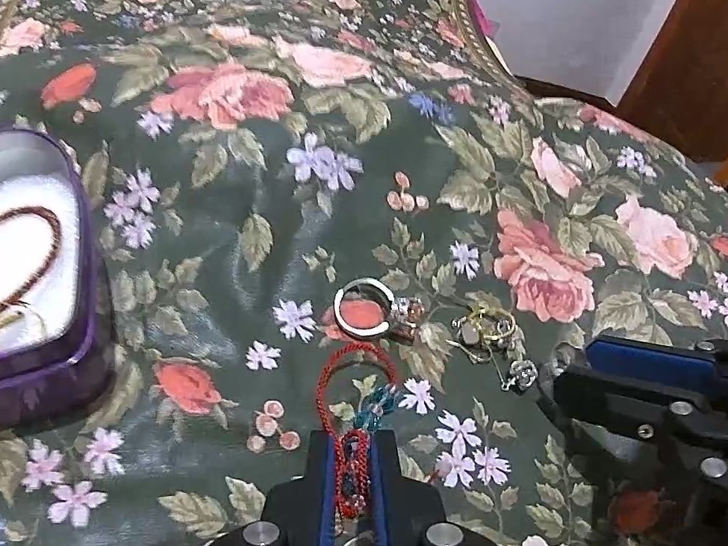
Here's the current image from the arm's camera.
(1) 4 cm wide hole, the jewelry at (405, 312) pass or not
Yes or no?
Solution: yes
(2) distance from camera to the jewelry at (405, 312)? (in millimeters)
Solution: approximately 163 mm
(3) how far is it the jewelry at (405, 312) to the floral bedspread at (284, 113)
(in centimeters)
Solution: approximately 9 cm
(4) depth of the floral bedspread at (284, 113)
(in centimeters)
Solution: approximately 17 cm
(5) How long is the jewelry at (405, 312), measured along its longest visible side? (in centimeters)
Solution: approximately 3 cm
